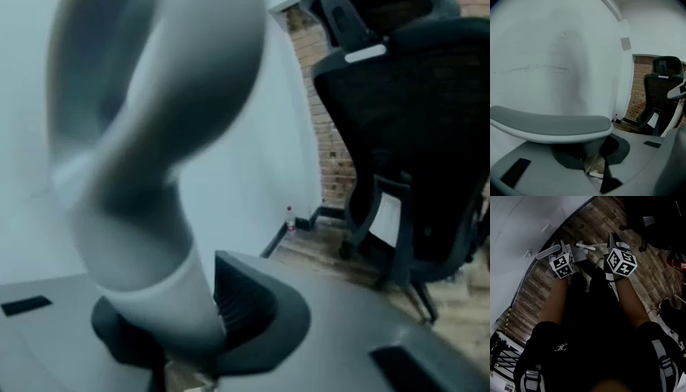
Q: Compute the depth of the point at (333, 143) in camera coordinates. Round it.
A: Approximately 1.01 meters.
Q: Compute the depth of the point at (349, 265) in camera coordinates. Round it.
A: Approximately 0.93 meters.
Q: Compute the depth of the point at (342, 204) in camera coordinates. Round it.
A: Approximately 1.22 meters.
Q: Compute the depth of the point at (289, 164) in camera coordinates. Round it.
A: Approximately 1.02 meters.
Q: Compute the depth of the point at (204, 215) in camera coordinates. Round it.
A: Approximately 0.64 meters.
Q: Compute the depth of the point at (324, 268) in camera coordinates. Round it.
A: Approximately 0.97 meters.
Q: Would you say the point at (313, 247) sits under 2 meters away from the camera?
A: Yes.
